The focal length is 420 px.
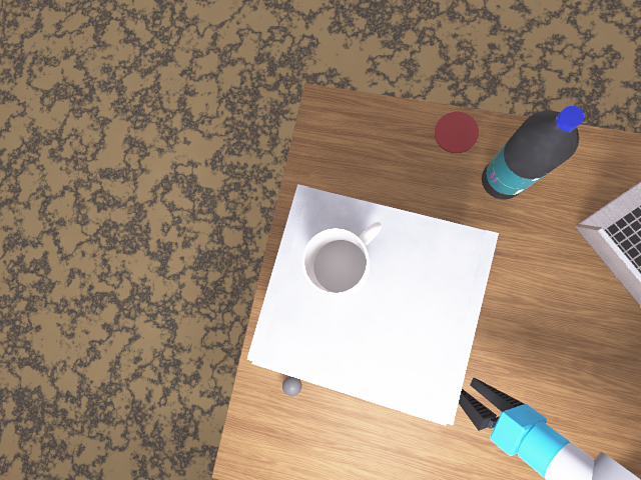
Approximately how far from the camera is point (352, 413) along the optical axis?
85.6 cm

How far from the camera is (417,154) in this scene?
0.91 m

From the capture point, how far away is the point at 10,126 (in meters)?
2.04

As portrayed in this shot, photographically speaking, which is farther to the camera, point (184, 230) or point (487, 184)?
point (184, 230)

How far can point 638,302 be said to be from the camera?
804 mm

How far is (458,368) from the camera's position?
56.4 centimetres

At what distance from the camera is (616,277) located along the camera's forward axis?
82.6cm

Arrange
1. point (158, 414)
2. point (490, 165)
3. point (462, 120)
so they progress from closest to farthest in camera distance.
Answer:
1. point (490, 165)
2. point (462, 120)
3. point (158, 414)

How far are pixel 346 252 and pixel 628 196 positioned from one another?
0.63 meters

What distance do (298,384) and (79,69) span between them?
6.480 ft

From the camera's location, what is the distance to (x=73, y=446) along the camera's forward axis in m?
1.79

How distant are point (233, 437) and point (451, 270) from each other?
595 mm

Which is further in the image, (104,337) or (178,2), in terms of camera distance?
(178,2)

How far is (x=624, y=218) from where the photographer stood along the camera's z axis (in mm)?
830

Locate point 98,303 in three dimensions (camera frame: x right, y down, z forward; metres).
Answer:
(-0.978, 0.280, 1.864)

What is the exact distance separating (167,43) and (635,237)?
6.569ft

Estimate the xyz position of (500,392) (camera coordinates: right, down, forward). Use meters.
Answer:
(0.297, 0.252, 0.697)
